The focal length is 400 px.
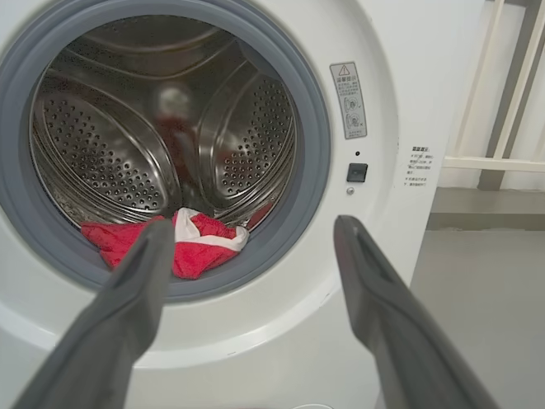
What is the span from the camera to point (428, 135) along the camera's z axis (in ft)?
1.38

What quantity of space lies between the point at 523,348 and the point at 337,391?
0.61 metres

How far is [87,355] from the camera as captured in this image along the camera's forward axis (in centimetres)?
6.8

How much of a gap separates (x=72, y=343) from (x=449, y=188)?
1780 mm

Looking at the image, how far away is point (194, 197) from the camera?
791 mm

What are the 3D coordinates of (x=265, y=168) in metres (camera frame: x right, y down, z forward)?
(-0.013, -0.069, 0.777)

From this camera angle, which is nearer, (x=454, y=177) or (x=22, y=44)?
(x=22, y=44)

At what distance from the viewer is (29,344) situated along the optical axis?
41.8 centimetres

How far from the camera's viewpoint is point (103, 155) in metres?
0.72

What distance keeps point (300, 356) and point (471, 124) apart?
128.3 cm

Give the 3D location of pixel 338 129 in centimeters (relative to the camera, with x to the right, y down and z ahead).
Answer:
(6.9, -7.8, 41.6)

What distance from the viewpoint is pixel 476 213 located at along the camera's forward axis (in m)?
1.47

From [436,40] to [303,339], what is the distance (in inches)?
14.26

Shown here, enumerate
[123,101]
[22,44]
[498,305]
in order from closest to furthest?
[22,44]
[123,101]
[498,305]

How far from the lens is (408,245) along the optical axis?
1.558ft

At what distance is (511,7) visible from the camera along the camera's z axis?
1.43 m

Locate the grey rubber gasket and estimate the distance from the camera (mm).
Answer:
[11,118], 344 mm

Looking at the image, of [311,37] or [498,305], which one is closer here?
[311,37]
